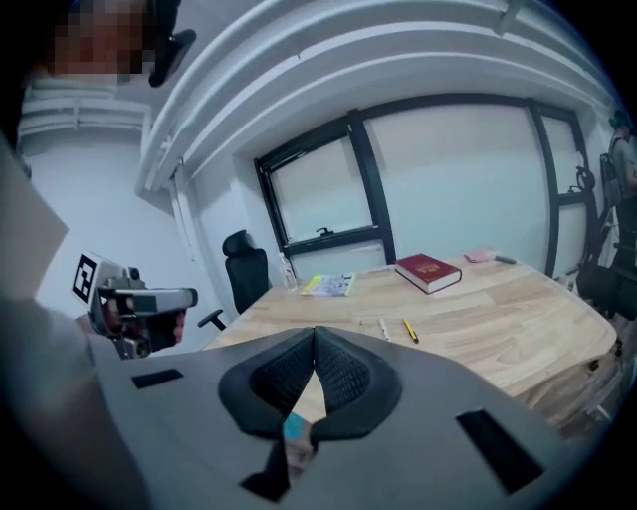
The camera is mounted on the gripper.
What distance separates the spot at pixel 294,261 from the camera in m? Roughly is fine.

1.5 m

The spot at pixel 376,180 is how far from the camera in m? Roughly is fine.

0.9 m

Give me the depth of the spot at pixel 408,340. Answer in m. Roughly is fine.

0.3 m

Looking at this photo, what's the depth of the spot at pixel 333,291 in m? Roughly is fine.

0.7 m

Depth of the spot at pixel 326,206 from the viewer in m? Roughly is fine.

1.2 m

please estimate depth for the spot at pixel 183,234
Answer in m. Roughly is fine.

1.2 m

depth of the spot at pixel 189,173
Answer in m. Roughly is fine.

1.2 m

